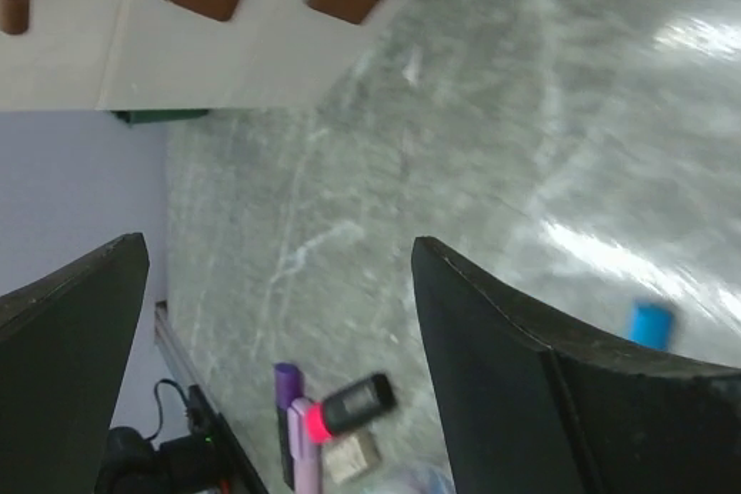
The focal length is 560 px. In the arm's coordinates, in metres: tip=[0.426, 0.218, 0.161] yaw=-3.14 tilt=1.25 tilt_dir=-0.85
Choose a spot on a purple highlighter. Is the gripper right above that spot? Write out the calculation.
Purple highlighter: at (290, 386)
Going straight down, the gripper lands at: (618, 211)
Error right in the picture ~ -0.260 m
Error up in the picture ~ -0.176 m
Picture right, in the arm's axes = (cos(yaw), sin(yaw)) = (cos(-3.14), sin(-3.14)) = (-1.000, -0.002)
Picture up, in the arm's axes = (-sin(yaw), cos(yaw)) = (0.002, -1.000)
Move = error right * picture right + error up * picture up = -0.260 * (-1.000, -0.002) + (-0.176) * (0.002, -1.000) = (0.260, 0.177) m
Target = tip + move = (0.426, 0.218) + (0.260, 0.177) = (0.686, 0.395) m
Length of the move = sqrt(0.260**2 + 0.177**2) = 0.315 m
Lined up (within 0.02 m)? 0.315 >= 0.02, so no
